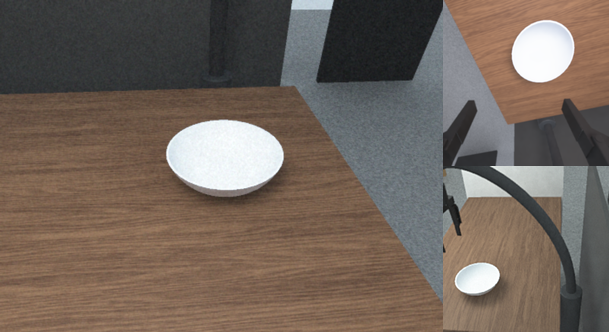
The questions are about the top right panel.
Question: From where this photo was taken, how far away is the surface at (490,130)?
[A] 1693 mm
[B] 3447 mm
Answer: [A] 1693 mm

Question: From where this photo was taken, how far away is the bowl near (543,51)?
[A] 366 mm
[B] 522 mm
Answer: [A] 366 mm

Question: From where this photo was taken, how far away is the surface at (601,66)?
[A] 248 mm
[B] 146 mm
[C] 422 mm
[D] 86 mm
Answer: [C] 422 mm

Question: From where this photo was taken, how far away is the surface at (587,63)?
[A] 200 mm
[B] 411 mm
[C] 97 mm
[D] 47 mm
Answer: [B] 411 mm

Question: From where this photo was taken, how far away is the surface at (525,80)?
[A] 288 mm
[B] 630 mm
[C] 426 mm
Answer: [C] 426 mm

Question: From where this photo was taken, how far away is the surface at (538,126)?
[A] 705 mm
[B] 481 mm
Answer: [A] 705 mm

